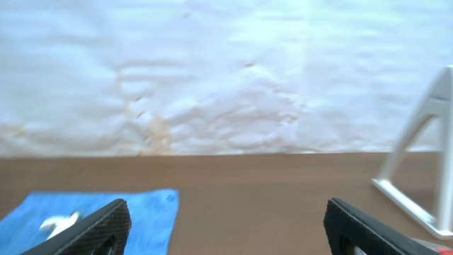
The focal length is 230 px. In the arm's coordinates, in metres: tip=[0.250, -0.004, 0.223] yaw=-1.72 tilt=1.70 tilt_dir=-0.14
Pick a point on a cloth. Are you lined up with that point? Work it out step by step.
Cloth: at (151, 205)
Going straight down, the gripper lands: below the picture
Error right in the picture: about -0.146 m
Error up in the picture: about 0.280 m
Picture right, in the arm's axes = (cos(yaw), sin(yaw)) = (cos(-1.72), sin(-1.72)) = (-0.149, -0.989)
Picture up, in the arm's axes = (-sin(yaw), cos(yaw)) = (0.989, -0.149)
Move = error right * picture right + error up * picture up = -0.146 * (-0.149, -0.989) + 0.280 * (0.989, -0.149) = (0.299, 0.103) m
Target = tip + move = (0.250, -0.004) + (0.299, 0.103) = (0.549, 0.099) m
Length of the move = sqrt(0.299^2 + 0.103^2) = 0.316 m
Lined up (within 0.02 m)? 0.316 >= 0.02, so no
